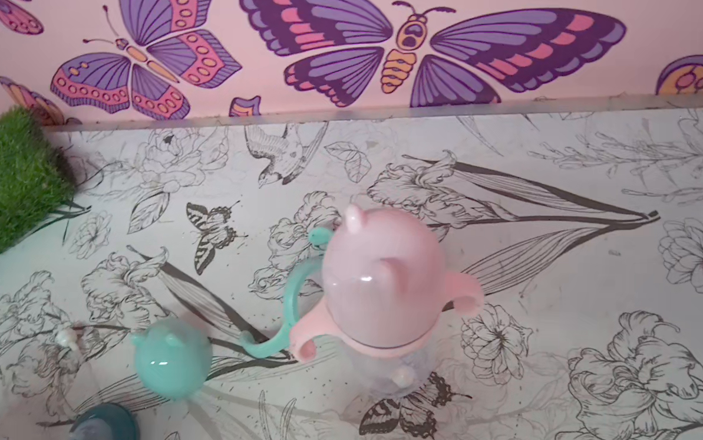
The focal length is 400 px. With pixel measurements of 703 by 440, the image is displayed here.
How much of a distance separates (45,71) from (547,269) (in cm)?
66.3

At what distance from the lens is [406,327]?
0.208 meters

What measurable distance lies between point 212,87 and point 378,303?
435 millimetres

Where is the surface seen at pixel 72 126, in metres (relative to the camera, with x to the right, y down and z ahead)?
(-0.447, -0.141, 0.586)

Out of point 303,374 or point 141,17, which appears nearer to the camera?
point 303,374

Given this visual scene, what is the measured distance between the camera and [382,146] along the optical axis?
47.9cm

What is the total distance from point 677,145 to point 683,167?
0.079 ft

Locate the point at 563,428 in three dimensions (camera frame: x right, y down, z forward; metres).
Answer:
(0.155, 0.147, 0.316)

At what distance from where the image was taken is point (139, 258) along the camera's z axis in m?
0.428

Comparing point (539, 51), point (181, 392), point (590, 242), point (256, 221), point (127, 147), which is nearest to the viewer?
point (181, 392)

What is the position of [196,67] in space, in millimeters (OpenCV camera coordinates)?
(-201, -181, 503)

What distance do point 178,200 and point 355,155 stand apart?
0.221 meters

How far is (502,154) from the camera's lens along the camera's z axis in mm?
457

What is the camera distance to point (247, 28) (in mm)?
462

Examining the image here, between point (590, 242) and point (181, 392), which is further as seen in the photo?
point (590, 242)

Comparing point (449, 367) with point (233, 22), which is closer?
point (449, 367)

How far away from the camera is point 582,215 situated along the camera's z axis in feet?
1.346

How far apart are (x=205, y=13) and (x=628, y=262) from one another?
0.476 m

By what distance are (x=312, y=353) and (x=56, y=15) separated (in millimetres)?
495

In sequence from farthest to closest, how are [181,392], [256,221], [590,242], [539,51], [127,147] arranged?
[127,147]
[539,51]
[256,221]
[590,242]
[181,392]

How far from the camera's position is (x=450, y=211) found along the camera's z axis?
0.426m

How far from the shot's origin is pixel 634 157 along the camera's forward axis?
1.442 feet

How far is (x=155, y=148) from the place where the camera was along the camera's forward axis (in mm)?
518
